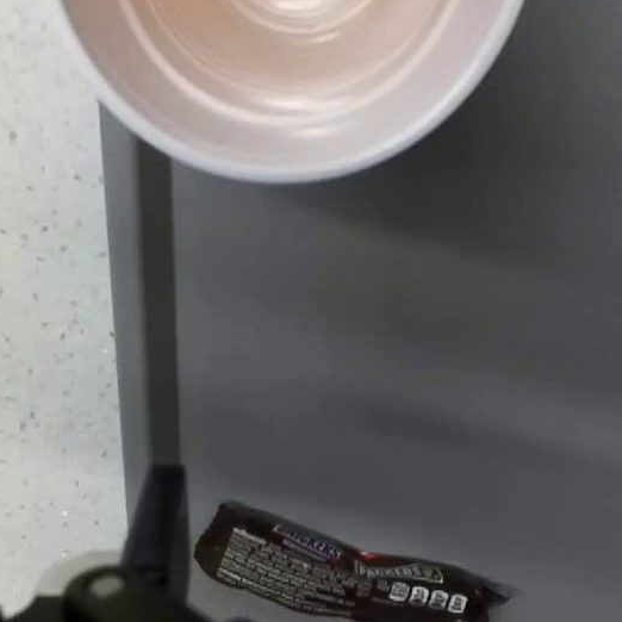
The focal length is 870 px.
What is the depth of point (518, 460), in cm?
34.4
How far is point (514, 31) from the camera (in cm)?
27.1
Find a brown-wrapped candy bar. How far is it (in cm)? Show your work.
Pixel: (346, 582)
Edge pixels: (339, 616), (359, 549)
Apparent size = sqrt((359 - 339)**2 + (616 - 549)**2) = 70 px
Physical size ~ 2.9 cm
Distance from the camera = focal length * physical size / apparent size = 870 * 2.9 / 70 = 36.0 cm
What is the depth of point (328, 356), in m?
0.328
